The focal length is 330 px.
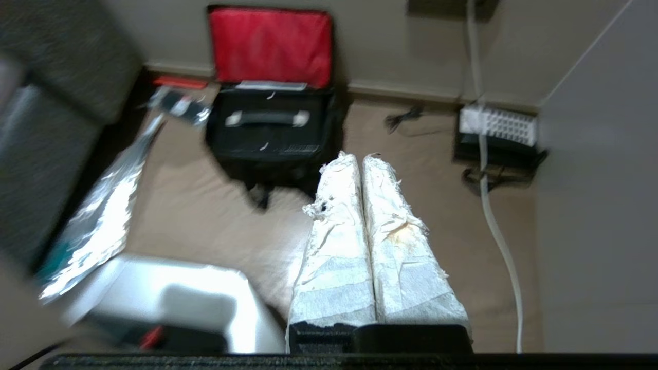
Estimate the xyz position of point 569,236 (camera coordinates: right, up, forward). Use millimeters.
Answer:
(507, -107, 700)

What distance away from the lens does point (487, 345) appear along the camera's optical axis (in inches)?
29.96

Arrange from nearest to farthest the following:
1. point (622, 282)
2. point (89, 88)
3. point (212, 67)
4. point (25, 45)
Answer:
point (622, 282)
point (25, 45)
point (89, 88)
point (212, 67)

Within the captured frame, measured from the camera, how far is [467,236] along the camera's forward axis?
33.53 inches

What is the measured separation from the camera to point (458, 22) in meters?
0.709

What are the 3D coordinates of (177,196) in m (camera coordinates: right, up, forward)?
(-0.432, -0.027, 0.932)

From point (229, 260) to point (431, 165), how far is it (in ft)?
1.979

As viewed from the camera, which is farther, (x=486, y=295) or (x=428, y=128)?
(x=428, y=128)

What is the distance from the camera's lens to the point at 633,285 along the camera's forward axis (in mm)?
524

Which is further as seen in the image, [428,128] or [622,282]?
[428,128]

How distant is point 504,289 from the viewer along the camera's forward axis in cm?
80.0

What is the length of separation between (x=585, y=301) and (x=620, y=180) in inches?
9.27

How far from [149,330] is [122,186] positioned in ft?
1.729

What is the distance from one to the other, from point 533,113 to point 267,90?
0.732 m

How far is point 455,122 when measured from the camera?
3.186 ft

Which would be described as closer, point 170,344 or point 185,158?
point 170,344

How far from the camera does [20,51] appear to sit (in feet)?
2.147

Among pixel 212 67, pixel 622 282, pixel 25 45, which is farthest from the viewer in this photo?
pixel 212 67

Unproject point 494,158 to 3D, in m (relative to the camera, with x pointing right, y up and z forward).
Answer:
(0.429, 0.073, 0.869)

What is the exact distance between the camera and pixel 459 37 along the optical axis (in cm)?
74.2

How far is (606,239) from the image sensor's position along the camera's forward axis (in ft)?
1.936

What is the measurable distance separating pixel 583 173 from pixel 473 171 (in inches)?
10.25

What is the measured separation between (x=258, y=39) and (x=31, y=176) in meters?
0.602
